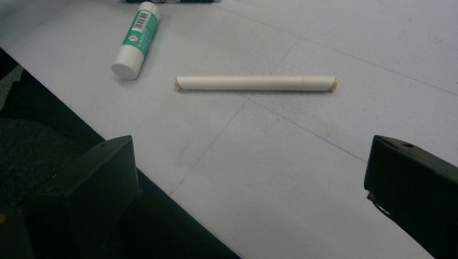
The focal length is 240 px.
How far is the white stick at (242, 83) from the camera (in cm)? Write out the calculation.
Physical size: about 14.5 cm
Endpoints: (175, 83), (336, 83)
Size in the image = 336 - 175 = 161 px
Distance = focal length * physical size / size in the image = 240 * 14.5 / 161 = 21.6 cm
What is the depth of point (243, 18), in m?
0.269
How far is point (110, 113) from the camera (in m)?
0.234
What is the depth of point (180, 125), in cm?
21.5
